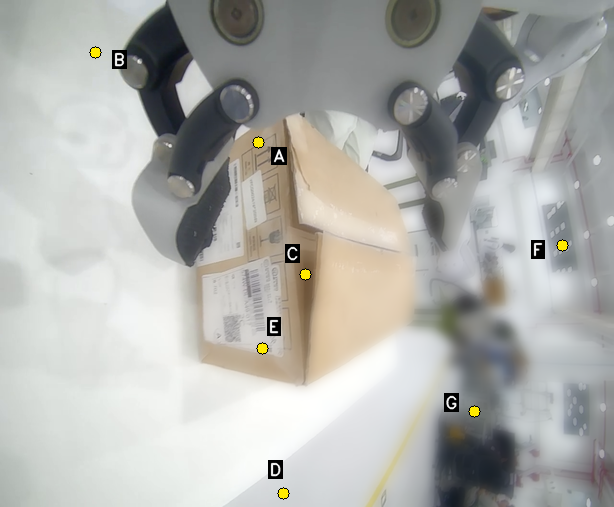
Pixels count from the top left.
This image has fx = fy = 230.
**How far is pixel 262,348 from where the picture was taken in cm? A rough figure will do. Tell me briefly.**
Somewhere near 19 centimeters.

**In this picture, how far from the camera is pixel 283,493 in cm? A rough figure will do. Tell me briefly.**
Maybe 108 centimeters.

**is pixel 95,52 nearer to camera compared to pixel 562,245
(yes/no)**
Yes

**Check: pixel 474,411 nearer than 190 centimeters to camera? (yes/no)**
No

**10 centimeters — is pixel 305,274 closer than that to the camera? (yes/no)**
No

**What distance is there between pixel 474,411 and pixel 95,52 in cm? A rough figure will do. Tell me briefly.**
roughly 539 centimeters

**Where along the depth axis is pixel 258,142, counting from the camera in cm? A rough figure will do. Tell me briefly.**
About 21 centimeters.

